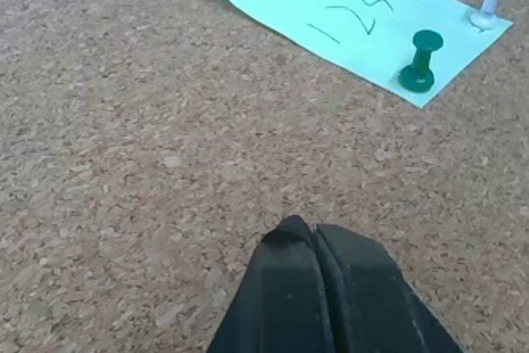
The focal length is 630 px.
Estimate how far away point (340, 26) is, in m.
0.167
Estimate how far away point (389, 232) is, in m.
0.118
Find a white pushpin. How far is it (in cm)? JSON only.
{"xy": [490, 0], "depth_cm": 16.5}
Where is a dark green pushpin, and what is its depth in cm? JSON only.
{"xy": [421, 61], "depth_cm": 14.4}
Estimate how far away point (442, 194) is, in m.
0.126
